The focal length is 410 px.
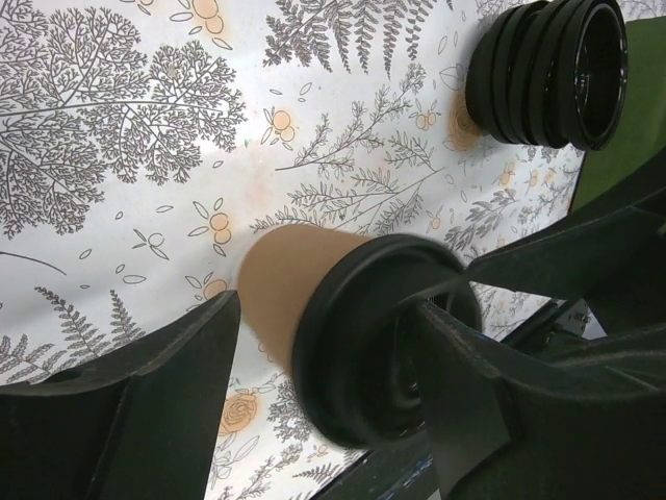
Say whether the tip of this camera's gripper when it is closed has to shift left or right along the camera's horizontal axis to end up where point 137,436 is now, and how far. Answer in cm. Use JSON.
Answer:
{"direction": "left", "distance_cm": 3.2}

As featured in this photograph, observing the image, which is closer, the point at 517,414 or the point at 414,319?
the point at 517,414

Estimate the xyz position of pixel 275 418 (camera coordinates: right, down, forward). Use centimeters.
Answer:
(-3.2, 10.7, 26.5)

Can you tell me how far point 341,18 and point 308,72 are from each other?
0.115 feet

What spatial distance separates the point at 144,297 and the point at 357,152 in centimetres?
14.3

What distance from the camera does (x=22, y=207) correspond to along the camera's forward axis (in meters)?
0.157

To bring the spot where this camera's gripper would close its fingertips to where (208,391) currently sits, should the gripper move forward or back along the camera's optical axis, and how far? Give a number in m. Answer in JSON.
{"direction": "back", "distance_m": 0.035}

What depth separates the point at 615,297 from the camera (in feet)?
0.679

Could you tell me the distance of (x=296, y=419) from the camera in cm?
27.7

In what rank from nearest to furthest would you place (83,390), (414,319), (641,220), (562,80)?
(83,390)
(414,319)
(641,220)
(562,80)

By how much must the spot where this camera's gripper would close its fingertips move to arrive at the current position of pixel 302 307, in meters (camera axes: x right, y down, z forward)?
(-0.007, 0.002, 0.002)

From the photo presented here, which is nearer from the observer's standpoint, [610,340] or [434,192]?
[610,340]

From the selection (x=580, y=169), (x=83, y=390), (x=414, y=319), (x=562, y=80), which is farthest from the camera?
(x=580, y=169)

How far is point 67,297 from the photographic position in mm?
174

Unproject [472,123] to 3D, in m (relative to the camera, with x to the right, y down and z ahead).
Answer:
(0.109, -0.096, 0.299)

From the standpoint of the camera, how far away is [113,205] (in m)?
0.175

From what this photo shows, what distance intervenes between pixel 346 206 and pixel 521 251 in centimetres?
10.4

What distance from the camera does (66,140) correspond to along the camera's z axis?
159 millimetres

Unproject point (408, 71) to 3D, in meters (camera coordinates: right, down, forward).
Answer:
(0.052, -0.113, 0.251)

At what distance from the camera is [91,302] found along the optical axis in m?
0.181

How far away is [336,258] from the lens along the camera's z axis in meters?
0.157

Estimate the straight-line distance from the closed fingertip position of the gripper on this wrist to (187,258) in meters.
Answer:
0.086

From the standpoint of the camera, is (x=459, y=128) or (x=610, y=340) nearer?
(x=610, y=340)

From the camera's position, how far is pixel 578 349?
0.498ft

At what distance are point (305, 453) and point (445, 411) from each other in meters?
0.221

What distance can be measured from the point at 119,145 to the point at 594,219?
212 millimetres

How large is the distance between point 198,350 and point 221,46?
143 mm
